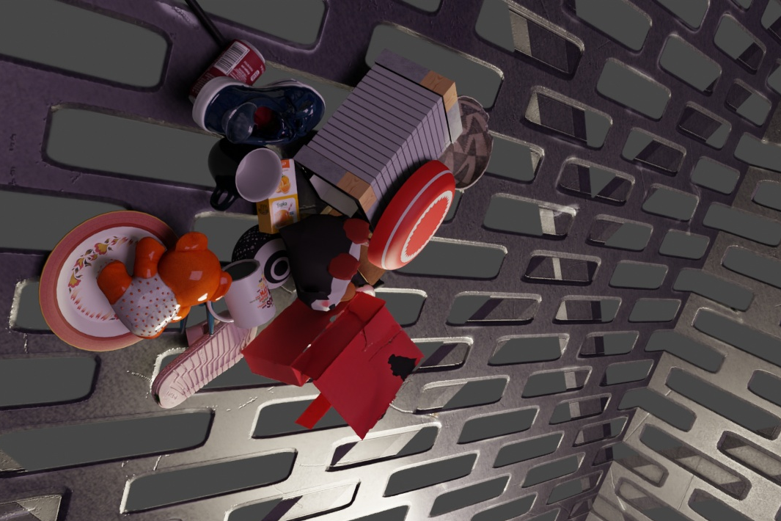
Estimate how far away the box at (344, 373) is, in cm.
116.0
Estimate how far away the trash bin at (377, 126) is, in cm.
114.0
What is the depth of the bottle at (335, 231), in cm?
120.7
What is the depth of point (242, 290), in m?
1.07
